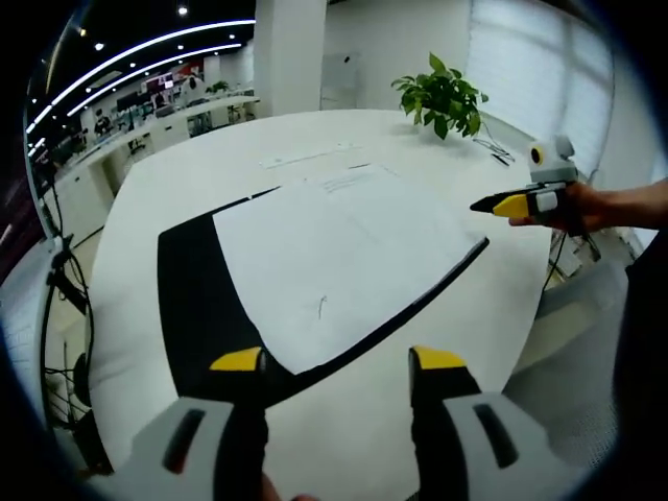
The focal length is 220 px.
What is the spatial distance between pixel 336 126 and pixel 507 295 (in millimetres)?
798

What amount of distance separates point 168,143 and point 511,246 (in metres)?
2.469

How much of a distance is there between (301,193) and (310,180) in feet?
0.168

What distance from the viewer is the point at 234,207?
0.347 metres

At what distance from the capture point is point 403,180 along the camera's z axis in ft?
1.418

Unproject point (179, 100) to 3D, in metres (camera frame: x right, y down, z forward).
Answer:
(-2.897, -2.759, 2.544)

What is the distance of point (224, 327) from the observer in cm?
20.2

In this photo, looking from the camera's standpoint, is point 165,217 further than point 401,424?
Yes

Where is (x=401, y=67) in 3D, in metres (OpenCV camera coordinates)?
(0.806, -2.267, 1.933)

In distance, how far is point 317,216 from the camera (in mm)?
329

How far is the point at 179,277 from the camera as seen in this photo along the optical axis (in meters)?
0.239

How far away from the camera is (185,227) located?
0.311 m

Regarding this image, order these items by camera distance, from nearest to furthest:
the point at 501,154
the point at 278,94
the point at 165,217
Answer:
the point at 165,217, the point at 501,154, the point at 278,94

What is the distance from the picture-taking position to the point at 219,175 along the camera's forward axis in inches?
17.31

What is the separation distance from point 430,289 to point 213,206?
0.376 metres

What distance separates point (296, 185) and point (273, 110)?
2.630m

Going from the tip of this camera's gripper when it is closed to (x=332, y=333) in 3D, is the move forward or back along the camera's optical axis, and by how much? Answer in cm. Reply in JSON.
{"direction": "forward", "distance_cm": 8.9}

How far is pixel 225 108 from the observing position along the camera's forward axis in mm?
3595

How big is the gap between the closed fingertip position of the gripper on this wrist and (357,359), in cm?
9.0

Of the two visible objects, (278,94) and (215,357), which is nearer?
(215,357)

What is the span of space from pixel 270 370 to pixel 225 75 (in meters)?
7.270

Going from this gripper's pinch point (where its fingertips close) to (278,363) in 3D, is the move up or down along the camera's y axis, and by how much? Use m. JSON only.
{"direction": "down", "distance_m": 0.048}

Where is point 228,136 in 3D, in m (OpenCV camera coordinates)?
(-0.413, -0.437, 0.687)

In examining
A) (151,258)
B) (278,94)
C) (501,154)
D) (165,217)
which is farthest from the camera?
(278,94)

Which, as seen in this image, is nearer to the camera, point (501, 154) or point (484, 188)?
point (484, 188)

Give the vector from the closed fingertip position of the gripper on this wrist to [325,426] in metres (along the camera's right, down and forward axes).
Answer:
(-0.013, 0.092, 0.028)

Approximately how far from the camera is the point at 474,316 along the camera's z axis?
0.224 m
